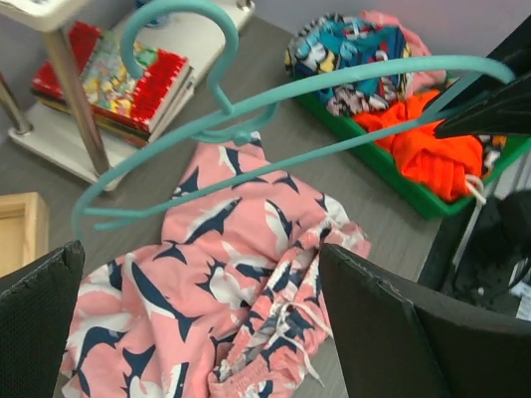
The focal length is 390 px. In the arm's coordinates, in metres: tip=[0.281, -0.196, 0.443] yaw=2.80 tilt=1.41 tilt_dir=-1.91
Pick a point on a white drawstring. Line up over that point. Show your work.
White drawstring: at (282, 327)
Where the gripper would land: (205, 372)
Offset right in the image ≈ 0.102 m
Offset up in the image ≈ 0.056 m
Image right, in the arm's axes = (cos(yaw), sin(yaw)) = (cos(2.80), sin(2.80)) = (-0.942, 0.335)
Image up, in the arm's axes = (-sin(yaw), cos(yaw)) = (-0.335, -0.942)
Move = offset right * image right + offset up * image up = 0.102 * (-0.942, 0.335) + 0.056 * (-0.335, -0.942) = (-0.115, -0.019) m
Goal = tip + move = (0.281, -0.196) + (-0.115, -0.019) = (0.166, -0.215) m
Distance to move = sqrt((-0.115)^2 + (-0.019)^2) = 0.117 m
Lined up already (within 0.02 m)? 0.117 >= 0.02, so no
